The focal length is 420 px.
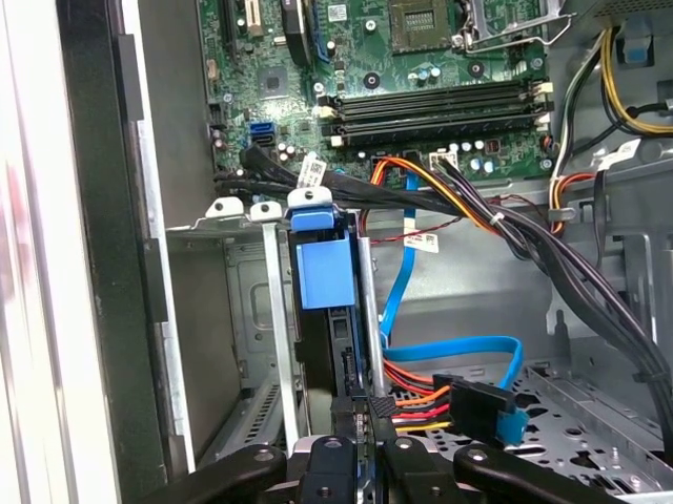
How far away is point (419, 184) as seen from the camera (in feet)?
0.88

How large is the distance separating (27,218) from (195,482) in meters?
0.33

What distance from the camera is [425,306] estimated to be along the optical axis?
0.32m

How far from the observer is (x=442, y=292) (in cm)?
32.3

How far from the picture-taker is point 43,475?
34.0 cm

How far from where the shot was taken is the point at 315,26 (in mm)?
290

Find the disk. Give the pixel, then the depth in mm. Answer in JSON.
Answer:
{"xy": [324, 271], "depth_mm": 167}

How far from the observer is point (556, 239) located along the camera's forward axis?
0.23 meters

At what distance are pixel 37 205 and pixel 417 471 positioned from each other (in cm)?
35.9

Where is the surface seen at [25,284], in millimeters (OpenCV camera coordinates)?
(-250, 22, 334)

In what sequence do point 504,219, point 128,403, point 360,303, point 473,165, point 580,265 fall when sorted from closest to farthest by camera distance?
point 128,403 → point 360,303 → point 580,265 → point 504,219 → point 473,165

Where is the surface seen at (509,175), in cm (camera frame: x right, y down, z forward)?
(12.8, -5.9, 30.3)

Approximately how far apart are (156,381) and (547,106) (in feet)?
0.95

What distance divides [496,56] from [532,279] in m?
0.17

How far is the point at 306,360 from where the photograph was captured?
6.80 inches

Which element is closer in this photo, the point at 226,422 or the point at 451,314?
the point at 226,422

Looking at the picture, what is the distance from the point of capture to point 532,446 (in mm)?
218

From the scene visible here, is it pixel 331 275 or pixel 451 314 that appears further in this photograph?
pixel 451 314
